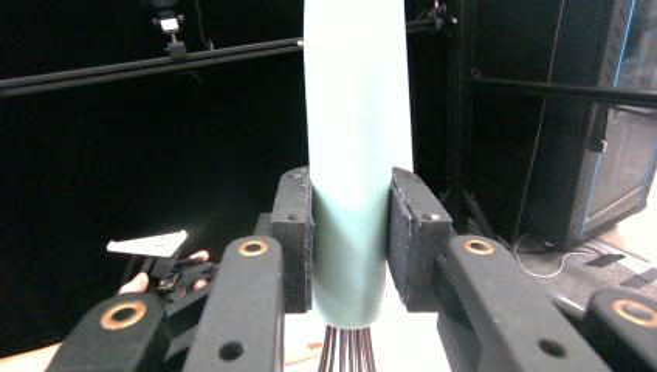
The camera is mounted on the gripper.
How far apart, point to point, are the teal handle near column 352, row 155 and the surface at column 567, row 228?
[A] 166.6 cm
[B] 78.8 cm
A
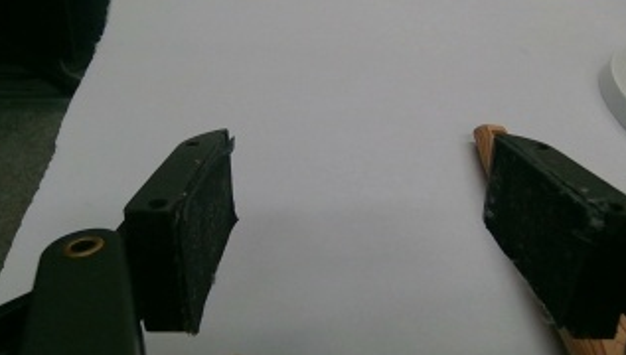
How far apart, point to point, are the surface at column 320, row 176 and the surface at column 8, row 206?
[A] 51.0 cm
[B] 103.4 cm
B
